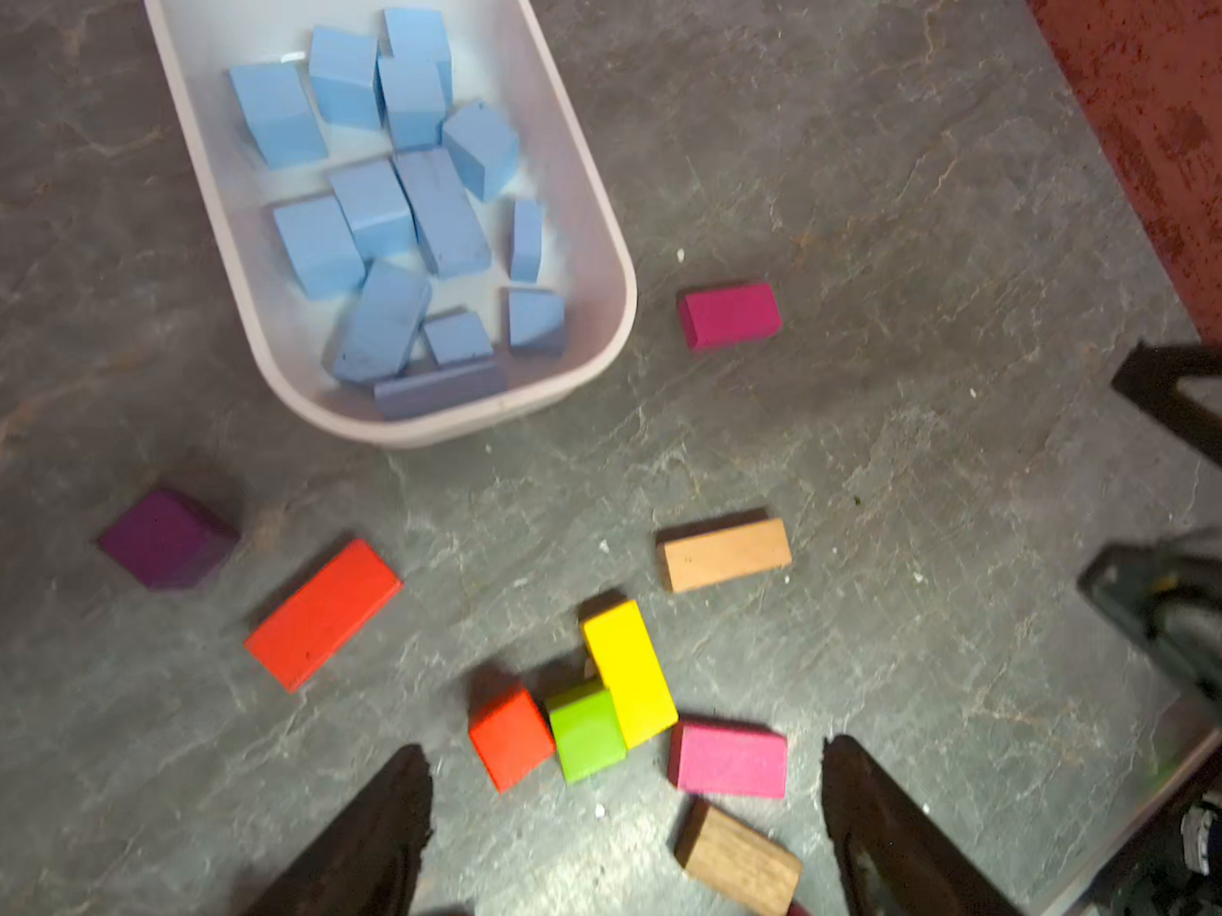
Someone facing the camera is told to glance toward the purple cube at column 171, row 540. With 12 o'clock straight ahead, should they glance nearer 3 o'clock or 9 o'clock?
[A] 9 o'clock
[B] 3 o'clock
[B]
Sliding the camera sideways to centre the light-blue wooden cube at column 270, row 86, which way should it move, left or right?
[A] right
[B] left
[B]
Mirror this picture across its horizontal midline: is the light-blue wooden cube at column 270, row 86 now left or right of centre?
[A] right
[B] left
[B]
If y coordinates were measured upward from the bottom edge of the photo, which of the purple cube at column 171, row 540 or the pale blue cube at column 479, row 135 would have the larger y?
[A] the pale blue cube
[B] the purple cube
[A]
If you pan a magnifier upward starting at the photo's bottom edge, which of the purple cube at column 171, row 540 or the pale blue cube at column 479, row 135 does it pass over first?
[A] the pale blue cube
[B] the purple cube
[B]
